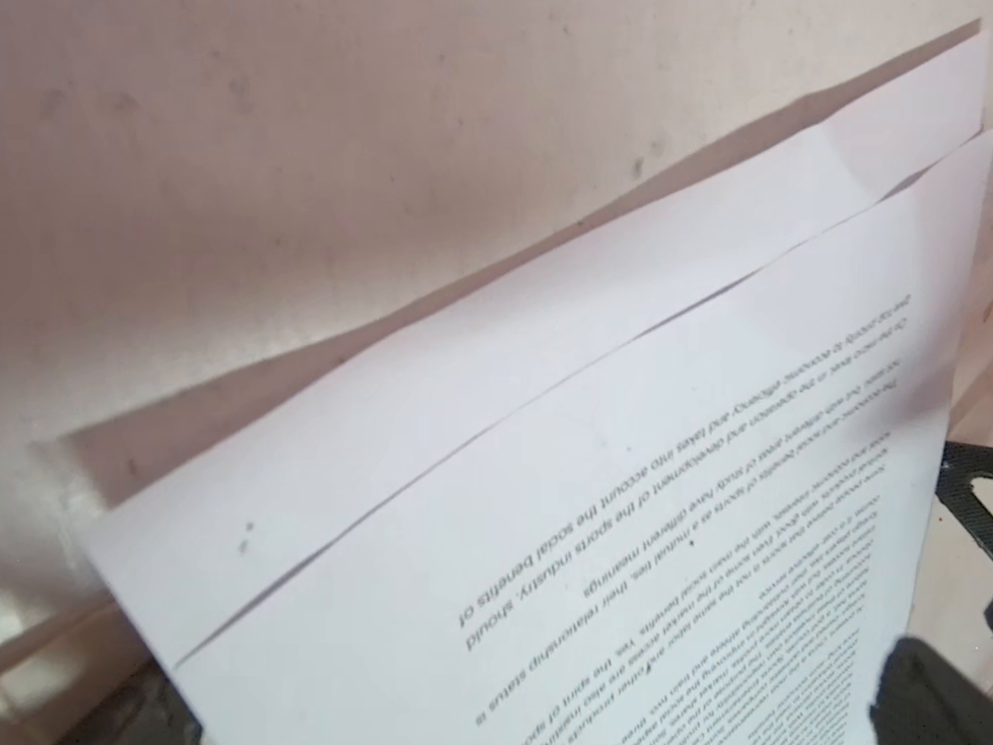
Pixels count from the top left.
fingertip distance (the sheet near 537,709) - 6.2 centimetres
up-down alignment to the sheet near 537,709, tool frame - down 5.2 centimetres
